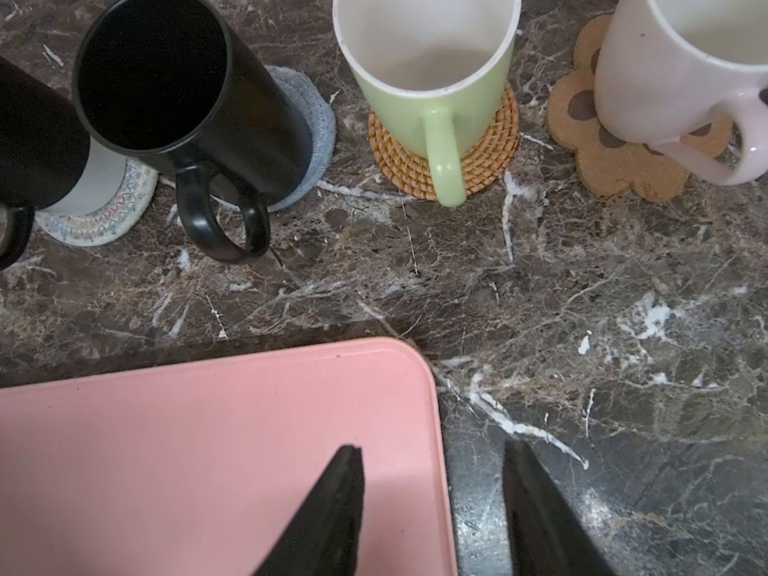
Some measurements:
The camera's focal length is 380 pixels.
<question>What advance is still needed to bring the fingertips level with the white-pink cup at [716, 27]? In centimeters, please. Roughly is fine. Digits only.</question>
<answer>18</answer>
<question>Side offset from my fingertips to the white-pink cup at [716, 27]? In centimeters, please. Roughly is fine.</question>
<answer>15 to the right</answer>
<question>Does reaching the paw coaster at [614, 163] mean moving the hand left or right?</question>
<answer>right</answer>
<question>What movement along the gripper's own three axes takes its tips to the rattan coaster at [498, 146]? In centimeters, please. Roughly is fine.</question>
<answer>4 to the right, 3 up, 20 forward</answer>
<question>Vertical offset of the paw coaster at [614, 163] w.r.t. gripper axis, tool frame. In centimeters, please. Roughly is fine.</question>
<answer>2 up</answer>
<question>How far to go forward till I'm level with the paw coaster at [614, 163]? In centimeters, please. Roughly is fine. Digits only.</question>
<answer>19</answer>
